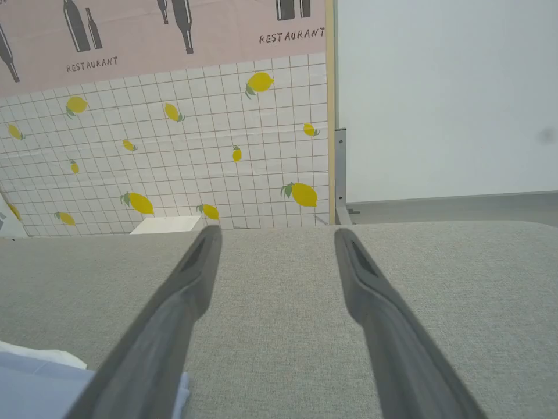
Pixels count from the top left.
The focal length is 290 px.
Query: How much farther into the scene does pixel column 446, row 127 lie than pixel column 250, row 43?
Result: 0.200 m
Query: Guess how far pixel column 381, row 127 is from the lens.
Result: 0.921 m
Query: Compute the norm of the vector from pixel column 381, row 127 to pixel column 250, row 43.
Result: 0.478 m
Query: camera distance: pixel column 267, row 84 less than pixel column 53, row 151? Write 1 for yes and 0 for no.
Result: 1
